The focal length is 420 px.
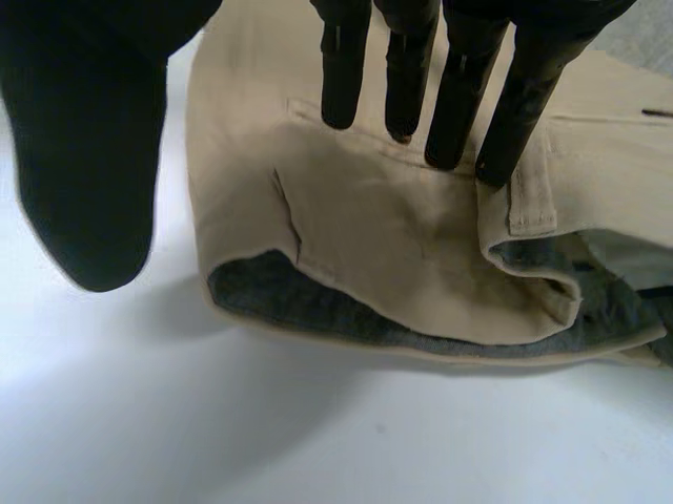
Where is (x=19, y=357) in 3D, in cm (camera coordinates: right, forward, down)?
(-13.9, 18.2, 4.8)

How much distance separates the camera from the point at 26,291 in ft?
0.66

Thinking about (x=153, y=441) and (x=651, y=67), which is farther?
(x=651, y=67)

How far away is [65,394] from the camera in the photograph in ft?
0.58

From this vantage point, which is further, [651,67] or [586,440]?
[651,67]

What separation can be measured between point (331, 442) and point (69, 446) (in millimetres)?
106

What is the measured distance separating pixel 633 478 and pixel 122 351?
0.22 m

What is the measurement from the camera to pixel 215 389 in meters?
0.18

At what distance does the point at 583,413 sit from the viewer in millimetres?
177

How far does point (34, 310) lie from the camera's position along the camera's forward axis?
19.6 cm

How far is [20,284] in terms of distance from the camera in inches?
8.02

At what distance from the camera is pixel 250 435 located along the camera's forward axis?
17.3cm

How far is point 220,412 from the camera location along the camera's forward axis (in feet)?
0.58

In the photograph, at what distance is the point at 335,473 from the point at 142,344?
0.10 m

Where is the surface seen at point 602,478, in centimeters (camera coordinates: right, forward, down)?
(10.5, 16.0, 9.0)

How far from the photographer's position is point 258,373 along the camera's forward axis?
0.618ft

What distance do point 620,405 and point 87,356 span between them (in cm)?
24.2

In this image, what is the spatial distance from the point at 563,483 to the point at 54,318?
23.2cm

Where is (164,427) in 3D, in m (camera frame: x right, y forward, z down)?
(-0.070, 0.172, 0.075)

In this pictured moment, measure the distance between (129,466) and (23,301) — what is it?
9.9cm
